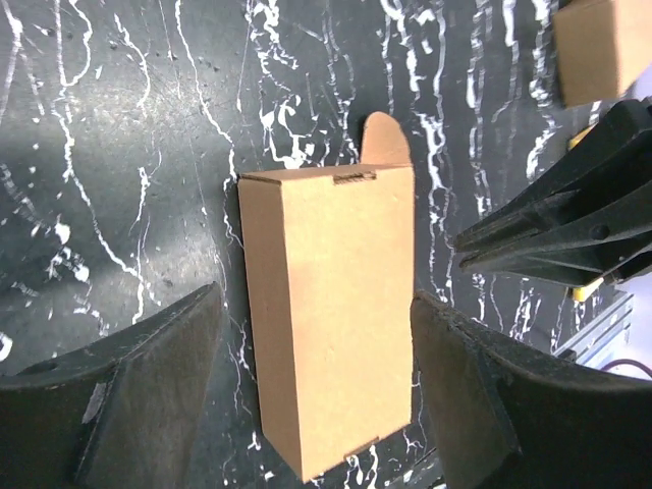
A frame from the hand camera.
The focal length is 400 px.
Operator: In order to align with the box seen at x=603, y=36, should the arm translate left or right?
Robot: Right
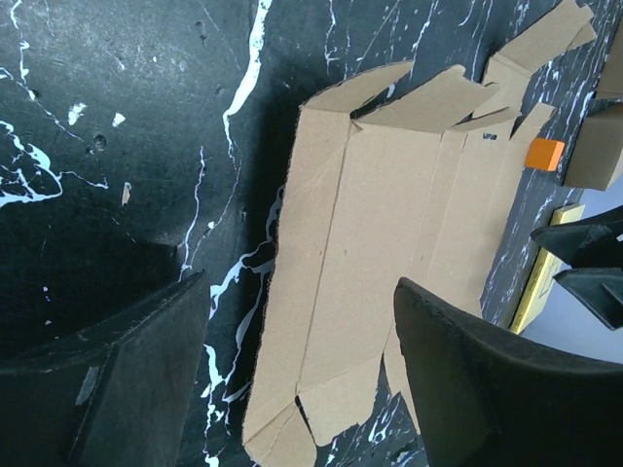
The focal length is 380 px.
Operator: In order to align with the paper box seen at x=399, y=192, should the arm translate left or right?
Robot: Right
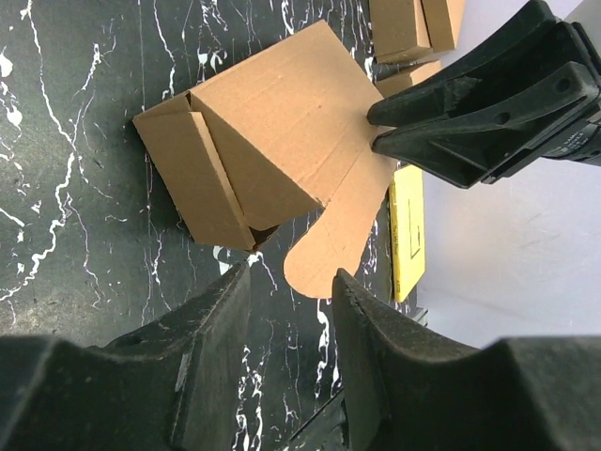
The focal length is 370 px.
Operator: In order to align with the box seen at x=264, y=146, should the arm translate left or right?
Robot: Left
